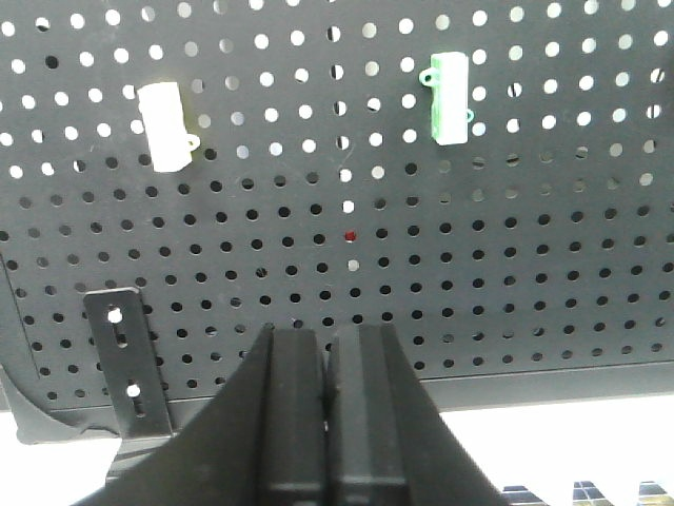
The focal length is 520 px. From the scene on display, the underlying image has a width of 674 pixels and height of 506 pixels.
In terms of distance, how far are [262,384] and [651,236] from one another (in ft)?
0.823

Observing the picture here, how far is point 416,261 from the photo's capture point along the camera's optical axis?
27.3cm

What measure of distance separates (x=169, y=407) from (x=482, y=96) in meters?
0.237

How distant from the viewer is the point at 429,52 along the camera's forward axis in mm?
235

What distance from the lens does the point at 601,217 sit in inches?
10.31

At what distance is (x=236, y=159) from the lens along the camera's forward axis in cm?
25.0

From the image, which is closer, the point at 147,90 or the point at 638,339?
the point at 147,90

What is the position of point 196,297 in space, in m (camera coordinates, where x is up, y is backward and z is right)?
(-0.036, -0.275, -0.069)

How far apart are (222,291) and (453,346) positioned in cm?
12.9

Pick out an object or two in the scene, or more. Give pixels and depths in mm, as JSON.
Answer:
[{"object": "white clip", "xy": [169, 125], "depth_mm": 232}, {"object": "green clip", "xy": [449, 97], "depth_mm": 225}]

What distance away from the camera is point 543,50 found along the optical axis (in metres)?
0.237

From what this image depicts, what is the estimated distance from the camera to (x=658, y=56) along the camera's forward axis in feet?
0.784

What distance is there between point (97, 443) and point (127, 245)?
0.127m

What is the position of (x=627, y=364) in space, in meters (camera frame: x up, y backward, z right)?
(-0.075, -0.289, 0.166)

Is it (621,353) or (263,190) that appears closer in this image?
(263,190)

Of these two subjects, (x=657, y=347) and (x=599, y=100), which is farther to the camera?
(x=657, y=347)

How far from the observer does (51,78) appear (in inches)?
9.43

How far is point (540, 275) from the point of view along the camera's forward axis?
274 mm
